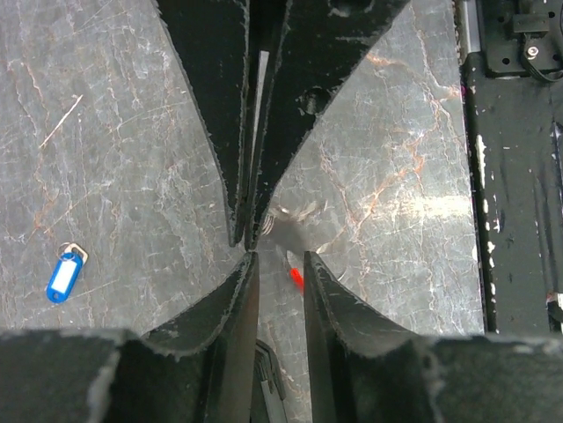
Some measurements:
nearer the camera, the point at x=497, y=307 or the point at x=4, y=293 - the point at x=497, y=307
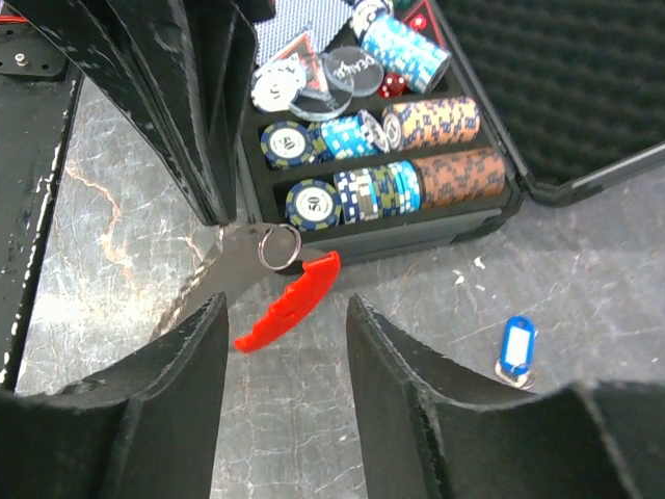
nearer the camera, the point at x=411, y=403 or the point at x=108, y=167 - the point at x=411, y=403
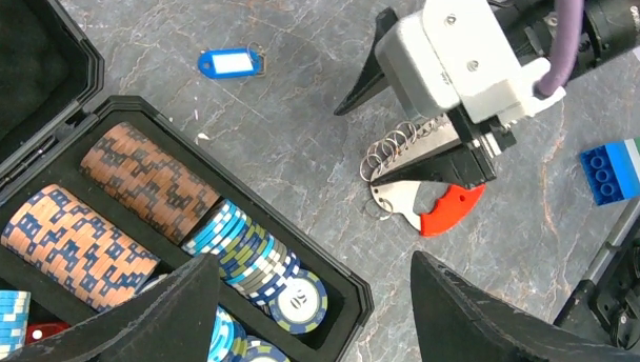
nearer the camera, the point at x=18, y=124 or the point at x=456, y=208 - the point at x=18, y=124
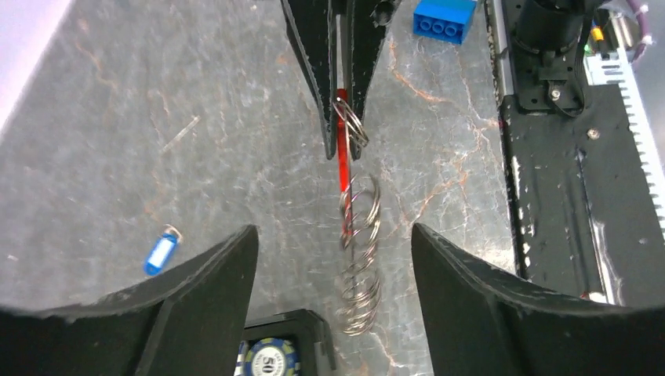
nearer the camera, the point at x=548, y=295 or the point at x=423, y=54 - the point at x=548, y=295
